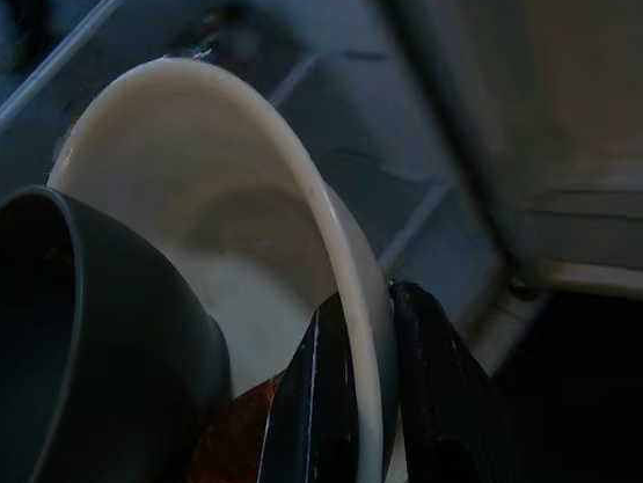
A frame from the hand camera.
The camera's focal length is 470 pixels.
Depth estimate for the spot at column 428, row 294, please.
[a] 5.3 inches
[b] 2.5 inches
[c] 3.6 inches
[c]
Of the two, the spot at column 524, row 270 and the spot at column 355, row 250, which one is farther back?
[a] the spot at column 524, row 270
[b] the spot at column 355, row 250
[a]
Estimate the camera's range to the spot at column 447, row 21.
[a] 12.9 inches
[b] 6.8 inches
[a]
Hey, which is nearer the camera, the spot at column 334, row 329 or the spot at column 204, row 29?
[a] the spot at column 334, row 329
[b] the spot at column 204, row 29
[a]
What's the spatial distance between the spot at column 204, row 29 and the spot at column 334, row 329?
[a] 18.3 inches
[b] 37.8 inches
[a]
